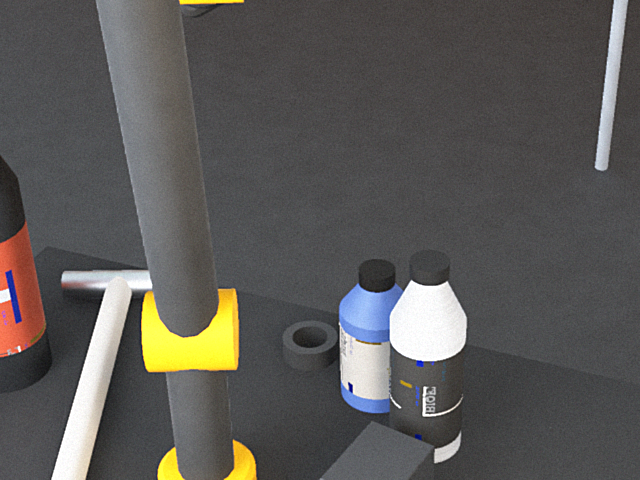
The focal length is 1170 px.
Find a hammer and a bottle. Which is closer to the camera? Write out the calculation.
Hammer: pixel (97, 359), depth ≈ 101.9 cm
Bottle: pixel (428, 357), depth ≈ 87.7 cm
Depths: 87.7 < 101.9
Answer: bottle
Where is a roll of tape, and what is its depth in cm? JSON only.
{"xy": [310, 355], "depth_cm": 102.8}
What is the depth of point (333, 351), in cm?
104.0
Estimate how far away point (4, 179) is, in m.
0.940
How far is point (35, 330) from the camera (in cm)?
101.4
